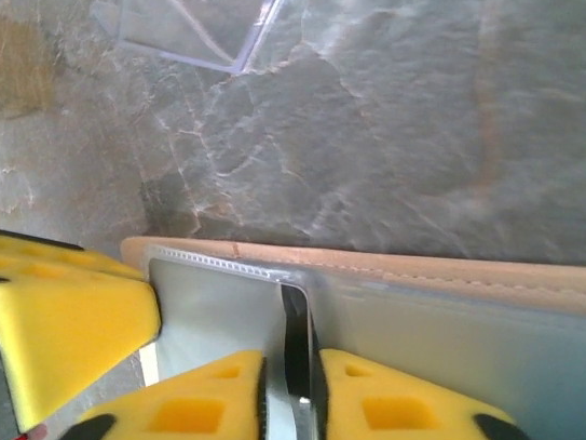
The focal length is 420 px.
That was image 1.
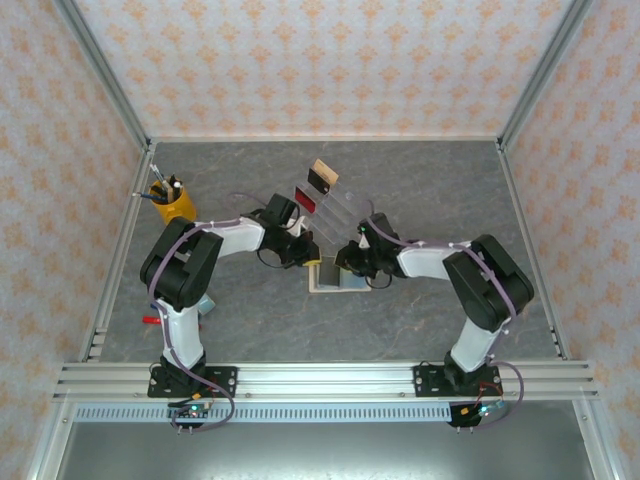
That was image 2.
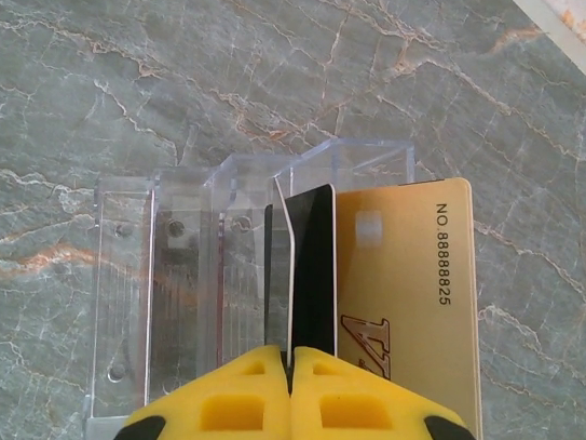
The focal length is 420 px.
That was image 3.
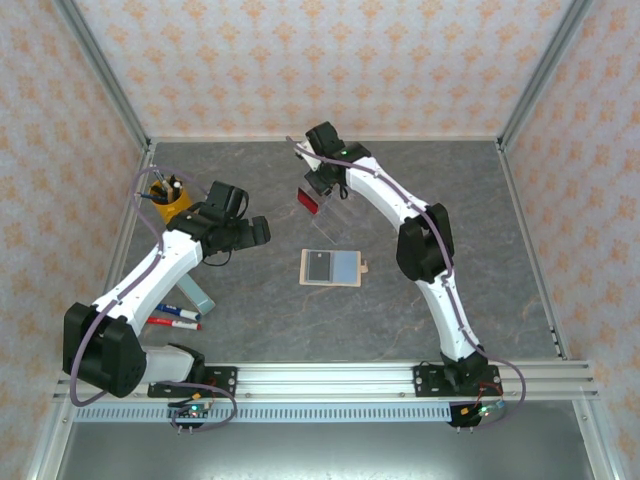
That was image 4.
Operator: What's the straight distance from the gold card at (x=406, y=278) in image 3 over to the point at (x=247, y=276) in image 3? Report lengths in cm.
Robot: The gold card at (x=406, y=278) in image 3 and the point at (x=247, y=276) in image 3 sit about 10.3 cm from each other.
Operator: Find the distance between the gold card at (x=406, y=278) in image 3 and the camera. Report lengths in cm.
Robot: The camera is separated from the gold card at (x=406, y=278) in image 3 by 11.0 cm.
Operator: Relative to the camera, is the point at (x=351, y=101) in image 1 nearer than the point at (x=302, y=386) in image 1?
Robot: Yes
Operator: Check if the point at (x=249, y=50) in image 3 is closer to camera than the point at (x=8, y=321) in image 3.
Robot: No
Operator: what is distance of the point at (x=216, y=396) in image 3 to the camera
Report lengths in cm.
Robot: The picture puts the point at (x=216, y=396) in image 3 at a depth of 7.1 cm.
